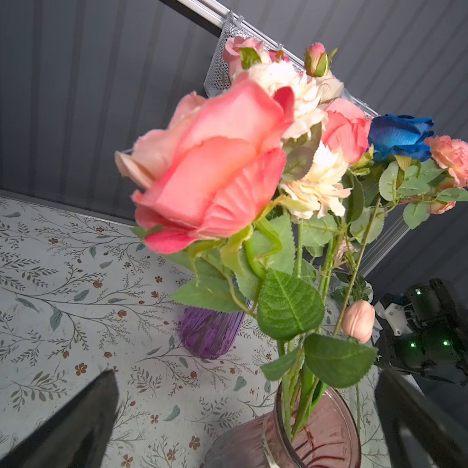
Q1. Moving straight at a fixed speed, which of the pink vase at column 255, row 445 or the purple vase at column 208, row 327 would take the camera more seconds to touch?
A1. The purple vase

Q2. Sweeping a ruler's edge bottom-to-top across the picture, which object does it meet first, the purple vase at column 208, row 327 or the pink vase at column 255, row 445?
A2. The pink vase

